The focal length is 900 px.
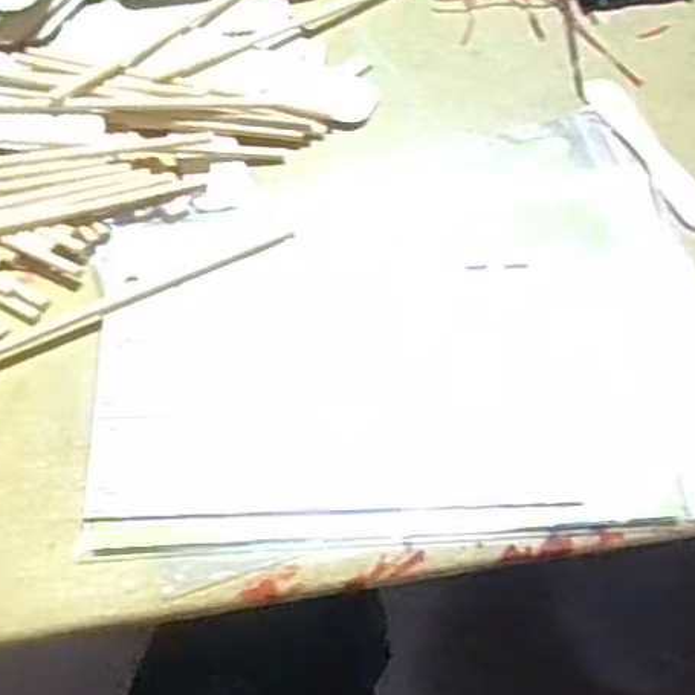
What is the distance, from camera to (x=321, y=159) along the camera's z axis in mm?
407

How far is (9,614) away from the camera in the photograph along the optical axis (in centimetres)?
31.2

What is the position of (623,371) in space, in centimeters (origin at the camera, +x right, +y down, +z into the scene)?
(10.7, 0.9, 35.1)

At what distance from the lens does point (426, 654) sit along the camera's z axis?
990 millimetres

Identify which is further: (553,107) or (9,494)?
(553,107)

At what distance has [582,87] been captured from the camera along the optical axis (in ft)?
1.397

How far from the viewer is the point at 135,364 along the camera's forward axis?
1.156ft

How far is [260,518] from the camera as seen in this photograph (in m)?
0.326

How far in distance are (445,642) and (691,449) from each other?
0.714 metres

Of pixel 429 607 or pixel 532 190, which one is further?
pixel 429 607

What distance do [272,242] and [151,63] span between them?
115mm

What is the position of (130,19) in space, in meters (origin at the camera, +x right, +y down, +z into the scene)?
(-0.108, -0.163, 0.440)

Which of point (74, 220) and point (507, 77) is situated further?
point (507, 77)

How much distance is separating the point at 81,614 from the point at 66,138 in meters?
0.208

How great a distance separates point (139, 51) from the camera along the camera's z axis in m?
0.425

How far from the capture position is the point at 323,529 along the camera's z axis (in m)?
0.325

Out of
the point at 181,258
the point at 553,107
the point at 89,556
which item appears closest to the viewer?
the point at 89,556

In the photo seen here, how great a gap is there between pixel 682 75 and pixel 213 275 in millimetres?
244

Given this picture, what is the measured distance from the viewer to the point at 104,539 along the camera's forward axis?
0.319 meters

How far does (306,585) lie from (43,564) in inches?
3.73

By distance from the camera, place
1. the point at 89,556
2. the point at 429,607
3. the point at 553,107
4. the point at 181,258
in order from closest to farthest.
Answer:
the point at 89,556, the point at 181,258, the point at 553,107, the point at 429,607

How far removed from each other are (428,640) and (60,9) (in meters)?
0.776

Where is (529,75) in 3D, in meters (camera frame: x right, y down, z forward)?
(0.087, -0.130, 0.431)
